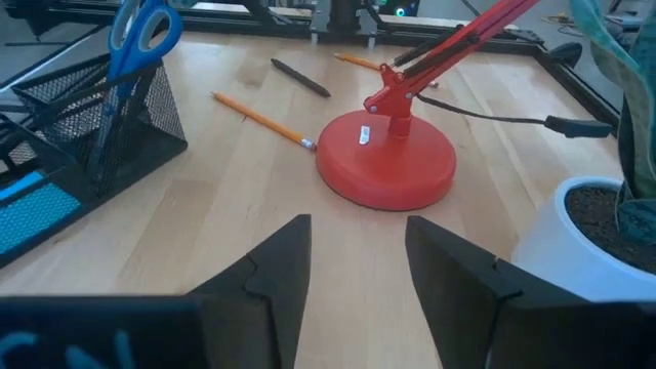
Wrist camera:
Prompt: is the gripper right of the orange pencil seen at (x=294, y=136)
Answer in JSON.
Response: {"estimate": true}

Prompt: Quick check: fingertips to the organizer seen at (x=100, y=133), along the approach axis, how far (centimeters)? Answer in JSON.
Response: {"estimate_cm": 19.1}

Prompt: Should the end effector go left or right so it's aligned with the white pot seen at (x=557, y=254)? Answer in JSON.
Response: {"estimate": "right"}

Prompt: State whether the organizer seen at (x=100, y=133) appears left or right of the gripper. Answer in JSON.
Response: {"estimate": "left"}

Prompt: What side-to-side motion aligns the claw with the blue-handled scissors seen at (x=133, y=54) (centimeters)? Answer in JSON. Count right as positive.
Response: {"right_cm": -17.7}

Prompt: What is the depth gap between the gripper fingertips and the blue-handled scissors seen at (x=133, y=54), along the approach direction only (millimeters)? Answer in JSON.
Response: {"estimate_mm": 210}

